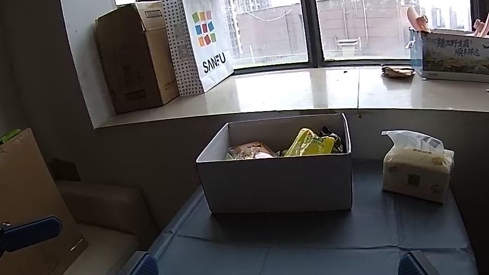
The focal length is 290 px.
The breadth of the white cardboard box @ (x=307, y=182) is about 0.286 meters.
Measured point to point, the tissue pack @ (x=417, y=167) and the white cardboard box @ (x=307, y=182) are 0.212 meters apart.
